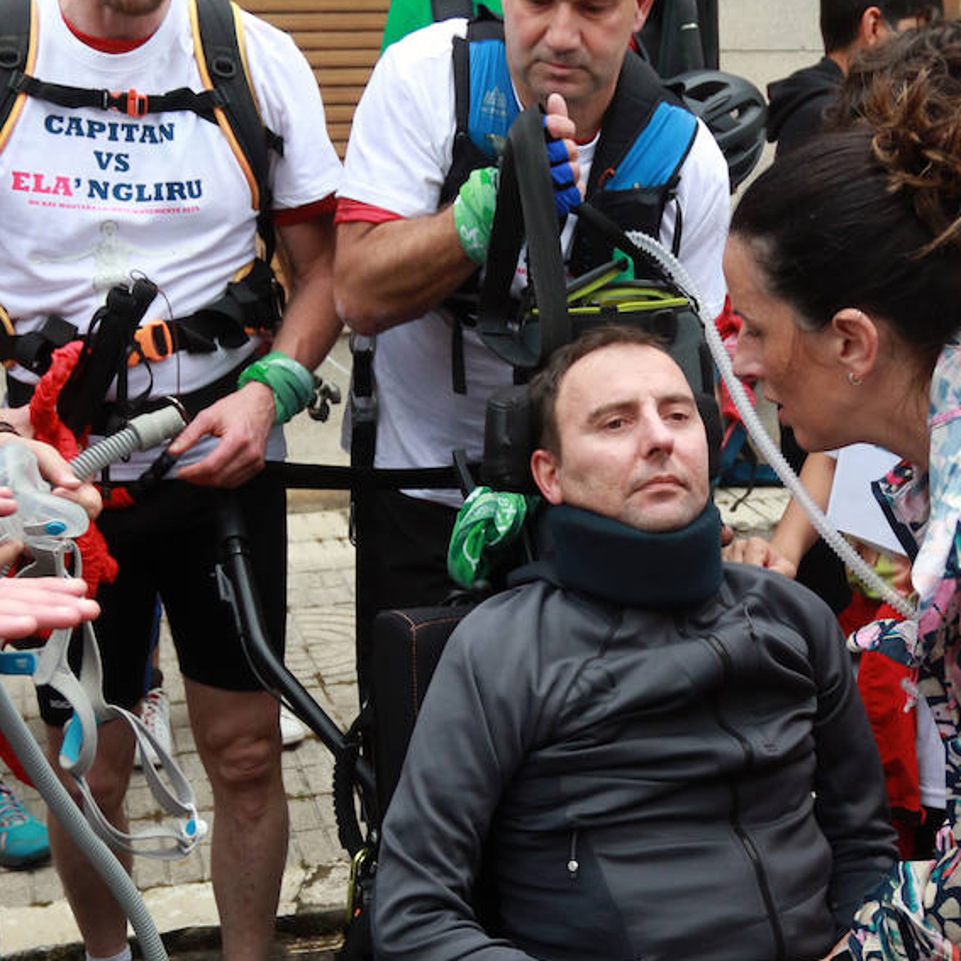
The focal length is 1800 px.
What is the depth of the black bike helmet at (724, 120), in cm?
350.0
